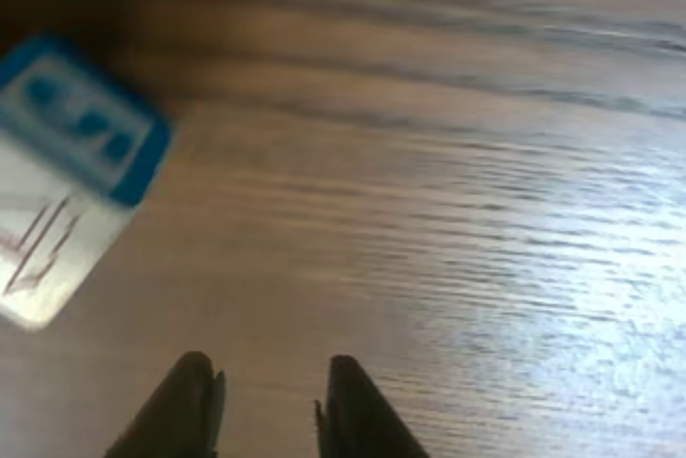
Measured from the fingertips, the block seen at 41,161 is 0.04 meters away.
